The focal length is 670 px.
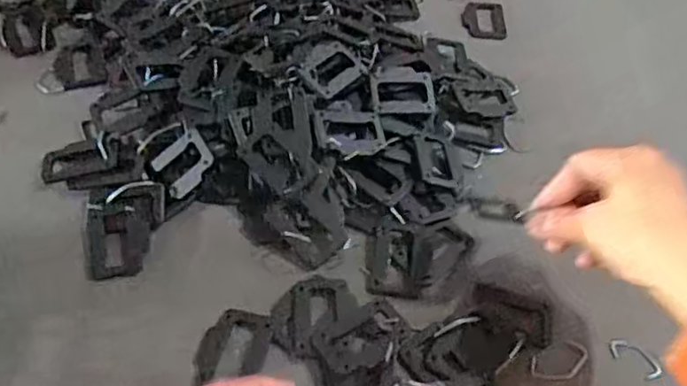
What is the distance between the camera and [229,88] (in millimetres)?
499

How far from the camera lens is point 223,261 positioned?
0.438 metres

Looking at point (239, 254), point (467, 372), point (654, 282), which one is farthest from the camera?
point (239, 254)

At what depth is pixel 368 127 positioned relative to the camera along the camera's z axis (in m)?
0.486

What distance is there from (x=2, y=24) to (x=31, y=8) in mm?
29

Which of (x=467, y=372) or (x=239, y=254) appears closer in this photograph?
(x=467, y=372)

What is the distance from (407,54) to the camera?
546 mm

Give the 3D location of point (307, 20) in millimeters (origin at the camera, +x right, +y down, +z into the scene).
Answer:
(-30, -144, 559)

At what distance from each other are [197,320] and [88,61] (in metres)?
0.270

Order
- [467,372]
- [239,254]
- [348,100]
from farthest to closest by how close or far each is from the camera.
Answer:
[348,100] → [239,254] → [467,372]

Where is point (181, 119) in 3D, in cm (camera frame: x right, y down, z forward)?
(-11.7, -5.3, 48.5)

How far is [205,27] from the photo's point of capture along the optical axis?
55.9cm

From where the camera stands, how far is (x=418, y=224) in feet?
1.494

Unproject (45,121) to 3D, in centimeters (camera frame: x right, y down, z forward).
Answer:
(-22.9, -5.5, 52.2)

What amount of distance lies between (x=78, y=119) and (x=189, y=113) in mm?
102

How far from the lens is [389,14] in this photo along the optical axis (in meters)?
0.615

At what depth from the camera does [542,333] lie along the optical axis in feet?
1.328

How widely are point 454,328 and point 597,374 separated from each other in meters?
0.090

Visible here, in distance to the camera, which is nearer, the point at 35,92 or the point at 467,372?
the point at 467,372

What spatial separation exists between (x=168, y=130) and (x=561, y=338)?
303 millimetres

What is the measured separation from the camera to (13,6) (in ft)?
2.003

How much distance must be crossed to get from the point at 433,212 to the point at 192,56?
22.7 cm

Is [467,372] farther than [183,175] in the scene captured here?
No
